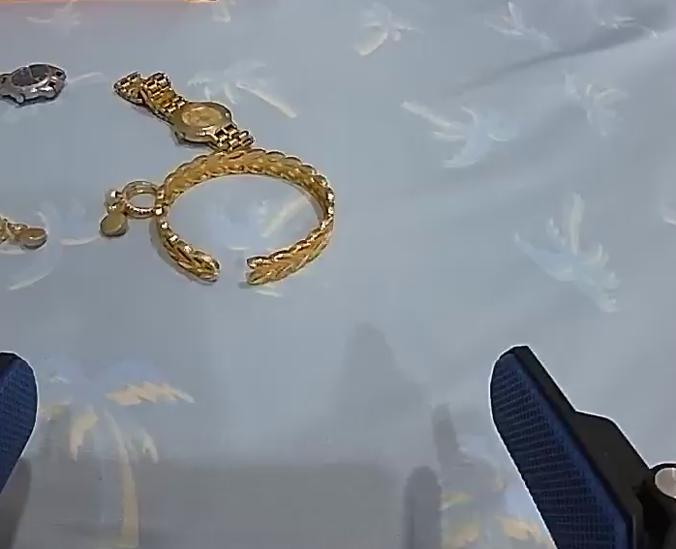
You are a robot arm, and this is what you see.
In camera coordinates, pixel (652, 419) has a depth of 0.158 m.
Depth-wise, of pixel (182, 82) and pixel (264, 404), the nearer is pixel (264, 404).
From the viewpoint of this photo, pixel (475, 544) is 0.134 m away.
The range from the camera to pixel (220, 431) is 0.147 m.
